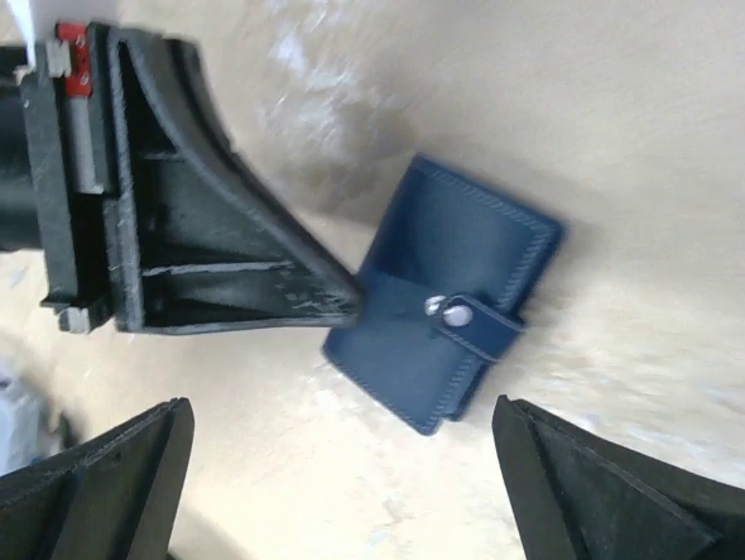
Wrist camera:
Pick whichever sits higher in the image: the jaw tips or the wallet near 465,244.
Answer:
In the image, the wallet near 465,244 appears higher than the jaw tips.
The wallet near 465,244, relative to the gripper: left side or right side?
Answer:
Relative to my fingers, the wallet near 465,244 is on my right.
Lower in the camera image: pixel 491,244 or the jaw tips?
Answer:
In the camera image, the jaw tips appear lower than pixel 491,244.
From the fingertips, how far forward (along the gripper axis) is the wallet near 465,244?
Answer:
The gripper's remaining advance to be level with the wallet near 465,244 is 99 millimetres.
